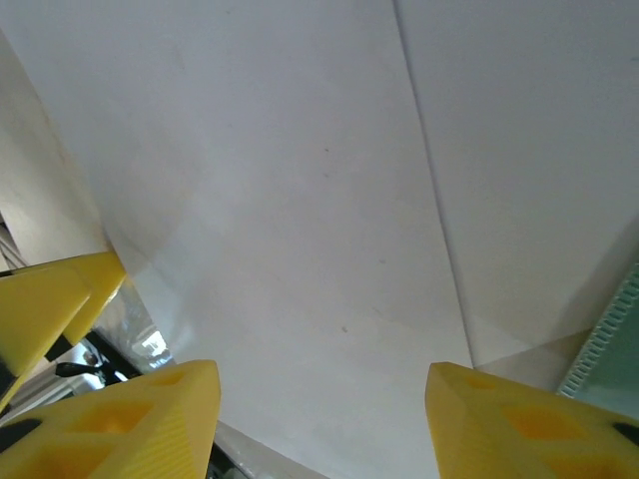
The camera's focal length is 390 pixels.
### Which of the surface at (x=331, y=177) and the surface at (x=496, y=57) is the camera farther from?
surface at (x=331, y=177)

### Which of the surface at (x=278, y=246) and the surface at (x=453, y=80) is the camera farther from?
surface at (x=278, y=246)

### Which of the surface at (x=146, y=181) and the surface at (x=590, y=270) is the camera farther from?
surface at (x=146, y=181)

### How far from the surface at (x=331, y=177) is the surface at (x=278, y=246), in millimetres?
41

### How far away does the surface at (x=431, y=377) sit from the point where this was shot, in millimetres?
89

